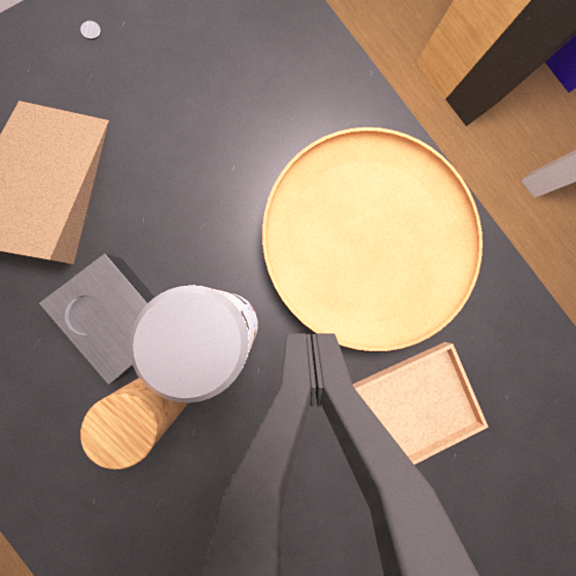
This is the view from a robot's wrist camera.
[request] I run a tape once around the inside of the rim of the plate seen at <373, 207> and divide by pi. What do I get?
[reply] approx. 23 centimetres
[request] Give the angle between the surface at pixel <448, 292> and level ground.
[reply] approx. 25°
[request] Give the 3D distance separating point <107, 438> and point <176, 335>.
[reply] approx. 10 centimetres
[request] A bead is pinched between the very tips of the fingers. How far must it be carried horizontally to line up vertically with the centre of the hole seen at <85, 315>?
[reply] approx. 19 centimetres
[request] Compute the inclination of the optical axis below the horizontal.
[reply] approx. 84°
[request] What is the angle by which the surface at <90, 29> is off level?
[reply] approx. 0°
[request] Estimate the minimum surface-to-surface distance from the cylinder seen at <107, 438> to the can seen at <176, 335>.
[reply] approx. 3 centimetres
